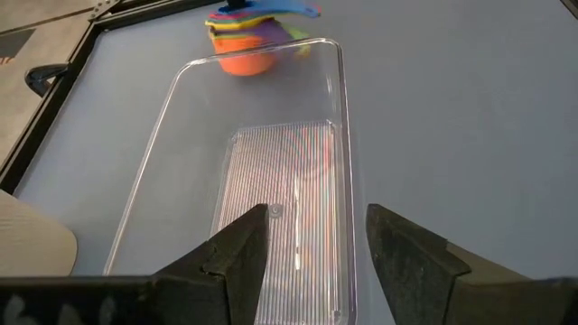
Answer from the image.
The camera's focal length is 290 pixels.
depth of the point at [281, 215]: 28.1cm.
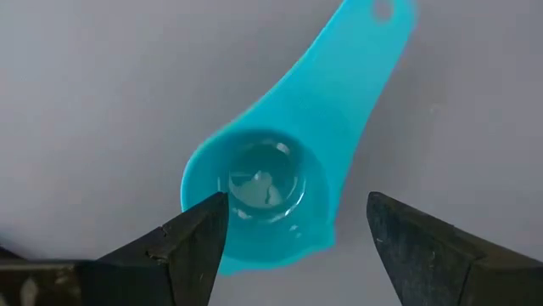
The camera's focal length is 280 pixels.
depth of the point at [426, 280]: 7.2cm.
